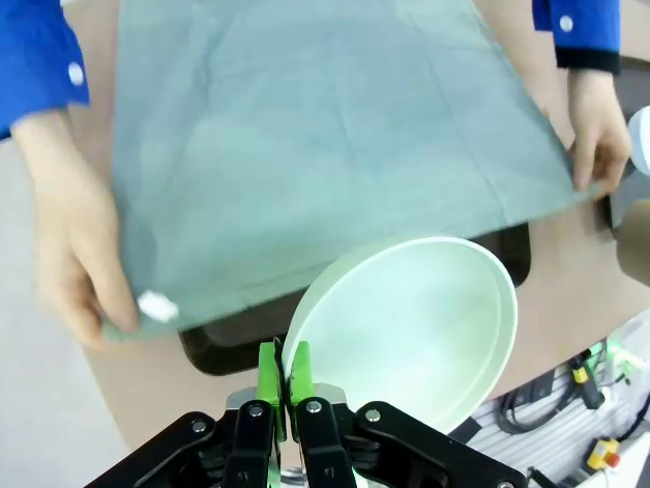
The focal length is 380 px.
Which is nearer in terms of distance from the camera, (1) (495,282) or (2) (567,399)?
(1) (495,282)

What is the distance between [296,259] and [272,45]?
8.58 inches

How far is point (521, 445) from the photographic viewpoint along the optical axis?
2.149 feet

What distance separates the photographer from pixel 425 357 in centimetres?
17.9

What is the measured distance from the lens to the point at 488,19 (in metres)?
0.387

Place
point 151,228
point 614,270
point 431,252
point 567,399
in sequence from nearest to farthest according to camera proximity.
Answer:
point 431,252 → point 151,228 → point 614,270 → point 567,399

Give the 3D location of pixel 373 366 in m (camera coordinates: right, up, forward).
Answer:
(0.023, -0.059, 0.174)

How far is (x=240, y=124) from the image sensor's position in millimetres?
340

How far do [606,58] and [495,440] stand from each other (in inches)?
27.34

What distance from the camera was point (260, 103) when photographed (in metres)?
0.341

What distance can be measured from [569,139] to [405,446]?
50.4 cm

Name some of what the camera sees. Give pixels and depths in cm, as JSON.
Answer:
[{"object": "bowl", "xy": [417, 321], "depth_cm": 17.2}]

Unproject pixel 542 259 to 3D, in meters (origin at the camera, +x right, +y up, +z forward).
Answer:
(0.285, -0.019, 0.435)

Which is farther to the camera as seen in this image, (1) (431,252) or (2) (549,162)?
(2) (549,162)

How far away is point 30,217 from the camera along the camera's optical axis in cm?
32.7

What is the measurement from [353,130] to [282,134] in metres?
0.070

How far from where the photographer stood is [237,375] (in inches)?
14.80

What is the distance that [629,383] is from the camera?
646mm
